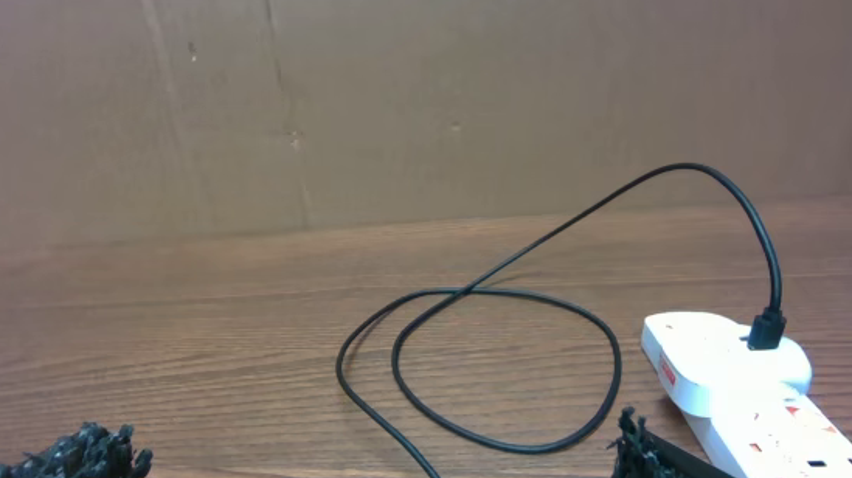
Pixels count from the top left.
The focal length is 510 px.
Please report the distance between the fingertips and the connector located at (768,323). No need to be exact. Around 28 centimeters.
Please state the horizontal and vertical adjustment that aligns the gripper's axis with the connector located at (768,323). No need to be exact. Right by 21 centimeters, down by 7 centimeters.
